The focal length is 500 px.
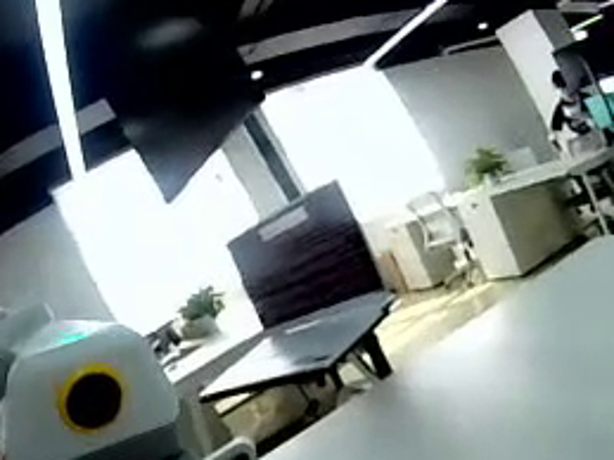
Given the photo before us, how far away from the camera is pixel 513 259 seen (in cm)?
368.1

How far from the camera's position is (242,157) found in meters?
4.66

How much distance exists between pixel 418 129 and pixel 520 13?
7.068 ft

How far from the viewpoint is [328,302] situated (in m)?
1.00

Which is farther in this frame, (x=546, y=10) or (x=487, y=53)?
(x=487, y=53)

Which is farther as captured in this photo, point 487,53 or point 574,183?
point 487,53

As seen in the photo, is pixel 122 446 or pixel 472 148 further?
pixel 472 148

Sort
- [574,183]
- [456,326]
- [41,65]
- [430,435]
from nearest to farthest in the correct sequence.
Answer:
[430,435] < [41,65] < [456,326] < [574,183]

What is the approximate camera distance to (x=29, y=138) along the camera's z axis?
3.22 metres

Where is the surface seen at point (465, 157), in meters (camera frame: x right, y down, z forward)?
(1.726, -0.879, 5.384)

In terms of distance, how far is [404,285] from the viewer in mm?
4938

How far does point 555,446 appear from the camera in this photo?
42.4 cm

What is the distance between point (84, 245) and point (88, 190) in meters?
0.50

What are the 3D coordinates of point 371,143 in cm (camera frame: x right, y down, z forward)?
(65.4, -92.0, 516.2)

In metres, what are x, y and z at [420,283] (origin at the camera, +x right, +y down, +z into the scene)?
(1.083, 0.477, 4.715)

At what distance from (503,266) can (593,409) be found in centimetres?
356.6

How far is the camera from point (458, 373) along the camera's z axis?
2.346 feet

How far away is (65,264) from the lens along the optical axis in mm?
3963

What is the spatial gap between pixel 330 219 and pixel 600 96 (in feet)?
11.01

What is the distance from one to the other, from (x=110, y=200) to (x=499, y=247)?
3.26m

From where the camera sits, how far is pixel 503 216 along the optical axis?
12.131ft

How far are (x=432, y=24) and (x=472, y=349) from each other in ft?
17.48

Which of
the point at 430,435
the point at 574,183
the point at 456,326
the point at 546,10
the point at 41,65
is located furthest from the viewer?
the point at 546,10
